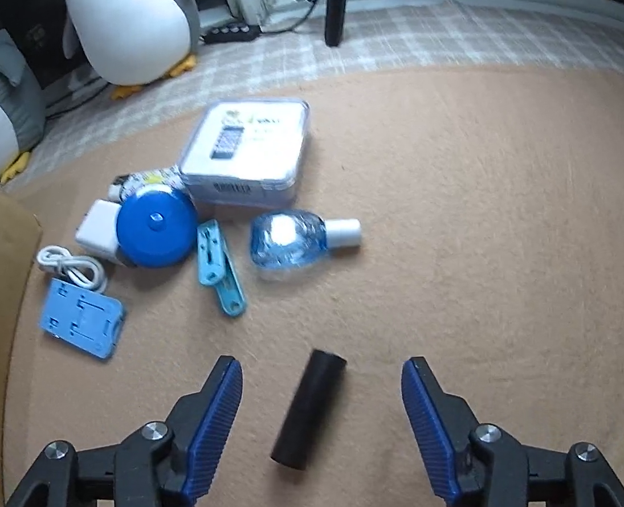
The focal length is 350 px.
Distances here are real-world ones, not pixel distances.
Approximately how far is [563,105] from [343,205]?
20.2cm

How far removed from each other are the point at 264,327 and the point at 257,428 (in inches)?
1.94

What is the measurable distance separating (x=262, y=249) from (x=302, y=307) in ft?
0.11

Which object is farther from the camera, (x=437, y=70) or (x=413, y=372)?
(x=437, y=70)

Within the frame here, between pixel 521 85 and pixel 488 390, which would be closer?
pixel 488 390

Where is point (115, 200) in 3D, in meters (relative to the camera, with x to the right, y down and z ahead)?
(-0.143, -0.041, 0.228)

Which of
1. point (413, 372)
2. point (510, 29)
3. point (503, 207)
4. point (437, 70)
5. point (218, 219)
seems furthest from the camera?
point (510, 29)

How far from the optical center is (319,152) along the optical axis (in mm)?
217

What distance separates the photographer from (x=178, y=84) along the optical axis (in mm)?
306

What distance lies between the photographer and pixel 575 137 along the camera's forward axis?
189 mm

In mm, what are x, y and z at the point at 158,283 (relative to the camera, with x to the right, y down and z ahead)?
(-91, 17, 194)

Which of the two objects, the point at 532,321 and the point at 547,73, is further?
the point at 547,73

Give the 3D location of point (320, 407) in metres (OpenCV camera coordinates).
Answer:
(0.003, 0.063, 0.134)

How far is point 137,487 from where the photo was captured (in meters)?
0.05

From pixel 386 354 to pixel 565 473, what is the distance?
10.1cm

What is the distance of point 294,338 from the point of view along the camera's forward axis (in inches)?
6.46

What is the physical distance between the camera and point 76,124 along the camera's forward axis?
13.06 inches

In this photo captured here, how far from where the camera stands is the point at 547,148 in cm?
18.8

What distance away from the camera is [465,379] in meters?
0.14

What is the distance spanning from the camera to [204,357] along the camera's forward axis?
0.17 metres

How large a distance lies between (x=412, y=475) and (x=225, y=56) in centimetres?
37.8

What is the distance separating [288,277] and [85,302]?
0.13 metres

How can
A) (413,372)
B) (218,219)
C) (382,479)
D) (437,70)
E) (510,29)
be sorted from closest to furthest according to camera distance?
(413,372)
(382,479)
(218,219)
(437,70)
(510,29)
